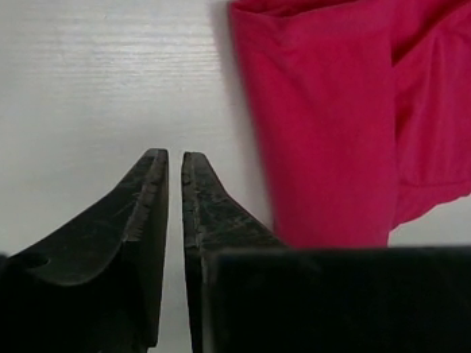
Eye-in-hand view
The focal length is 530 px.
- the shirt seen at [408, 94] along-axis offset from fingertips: 5 inches
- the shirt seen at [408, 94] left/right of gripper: right
